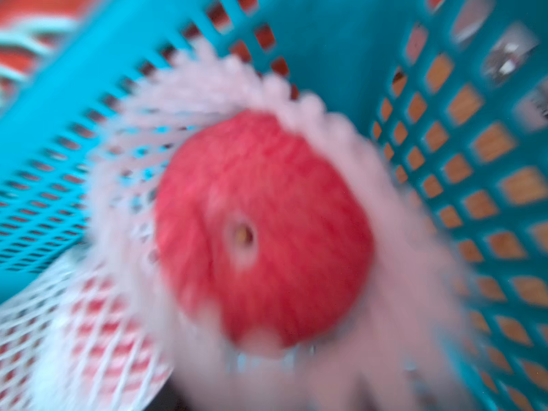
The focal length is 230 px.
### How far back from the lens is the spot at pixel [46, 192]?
12.0 centimetres

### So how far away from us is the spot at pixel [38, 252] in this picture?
16.1 centimetres

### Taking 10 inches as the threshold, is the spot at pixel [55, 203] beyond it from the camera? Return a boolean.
false

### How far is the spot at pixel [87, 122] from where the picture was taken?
9.6 centimetres

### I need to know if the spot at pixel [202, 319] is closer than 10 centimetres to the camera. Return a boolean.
true

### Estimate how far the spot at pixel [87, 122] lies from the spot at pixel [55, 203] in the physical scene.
6.5 centimetres

